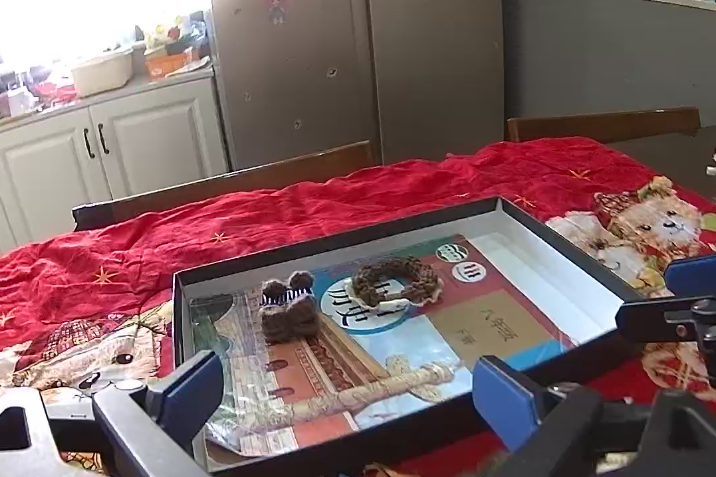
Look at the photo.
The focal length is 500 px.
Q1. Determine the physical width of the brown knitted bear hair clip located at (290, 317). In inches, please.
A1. 1.6 inches

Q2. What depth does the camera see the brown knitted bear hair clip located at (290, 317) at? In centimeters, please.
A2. 35.9 centimeters

